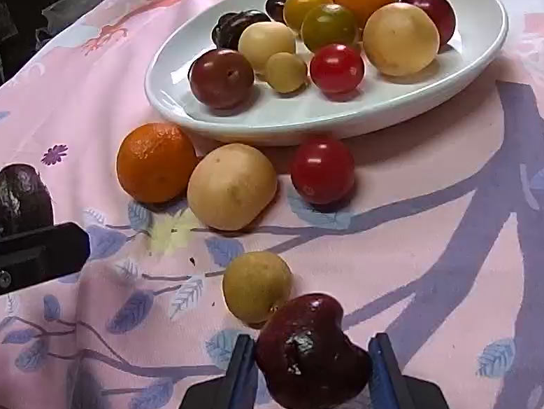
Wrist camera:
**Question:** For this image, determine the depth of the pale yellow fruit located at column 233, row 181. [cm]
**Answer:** 19.2 centimeters

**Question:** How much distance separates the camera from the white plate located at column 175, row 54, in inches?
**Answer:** 12.0 inches

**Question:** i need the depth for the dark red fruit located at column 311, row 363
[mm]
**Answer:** 109 millimeters

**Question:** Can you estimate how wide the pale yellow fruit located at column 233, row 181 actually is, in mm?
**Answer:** 44 millimeters

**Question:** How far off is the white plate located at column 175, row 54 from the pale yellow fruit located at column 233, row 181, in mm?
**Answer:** 180 millimeters

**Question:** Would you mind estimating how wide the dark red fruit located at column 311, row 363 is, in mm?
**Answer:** 25 millimeters

